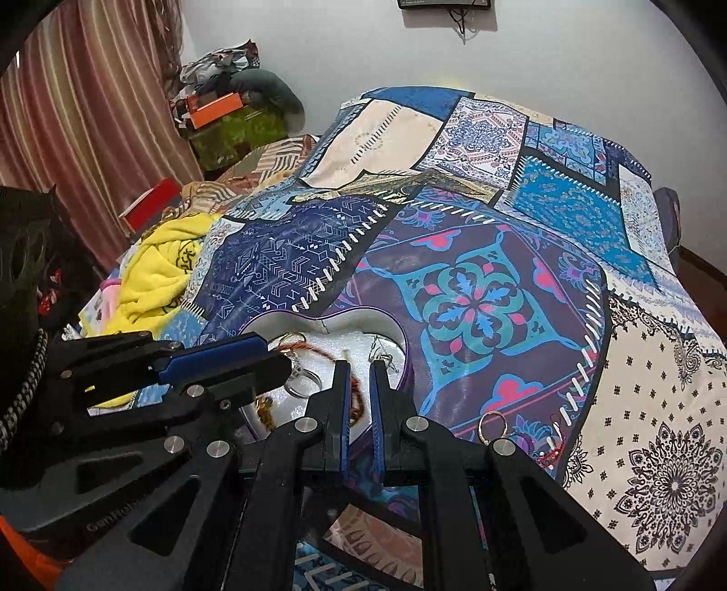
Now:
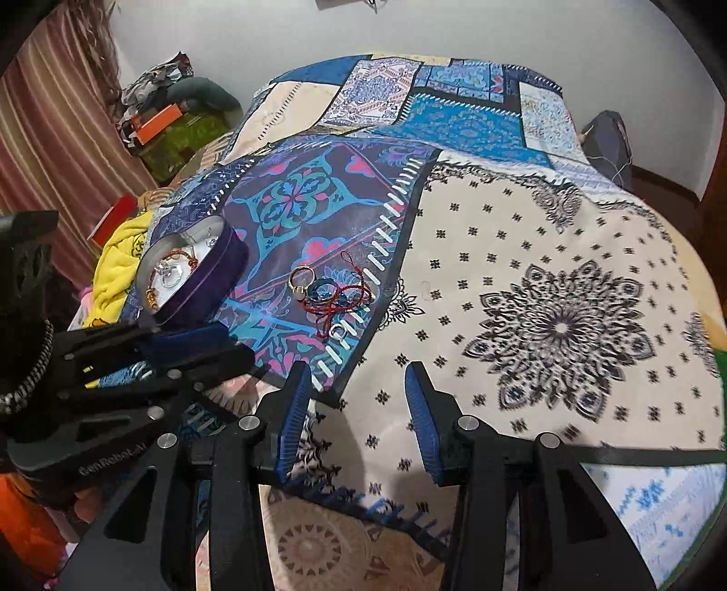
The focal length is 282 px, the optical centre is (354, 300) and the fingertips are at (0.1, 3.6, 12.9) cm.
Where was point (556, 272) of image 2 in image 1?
[676, 431]
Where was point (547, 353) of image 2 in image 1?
[665, 508]
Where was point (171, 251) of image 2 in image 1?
[293, 340]
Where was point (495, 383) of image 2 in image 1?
[635, 534]
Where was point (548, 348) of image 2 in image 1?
[667, 503]
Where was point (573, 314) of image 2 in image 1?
[683, 475]
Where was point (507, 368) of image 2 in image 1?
[642, 521]
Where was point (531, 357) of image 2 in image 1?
[657, 511]
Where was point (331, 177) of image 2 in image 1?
[523, 290]
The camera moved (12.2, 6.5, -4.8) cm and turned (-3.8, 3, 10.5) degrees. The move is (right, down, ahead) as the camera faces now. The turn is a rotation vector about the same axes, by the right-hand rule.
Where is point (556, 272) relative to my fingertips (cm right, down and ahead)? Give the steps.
Same point in image 1: (676, 431)
Lens distortion: too large to triangulate
Estimated depth ≈ 14.3 cm
Right of the camera ≈ 12.8 cm
Down from the camera ≈ -1.8 cm
From the fingertips = (right, down, depth) - fingertips = (12.8, -1.8, 14.3) - (0.1, 3.6, 12.9) = (12.7, -5.4, 1.4) cm
Between the fingers? no
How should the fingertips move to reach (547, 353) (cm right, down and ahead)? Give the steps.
Same point in image 1: (665, 508)
Lens distortion: too large to triangulate
Estimated depth ≈ 11.1 cm
Right of the camera ≈ 9.4 cm
Down from the camera ≈ 2.6 cm
From the fingertips = (right, down, depth) - fingertips = (9.4, 2.6, 11.1) - (0.1, 3.6, 12.9) = (9.3, -1.0, -1.8) cm
Between the fingers? no
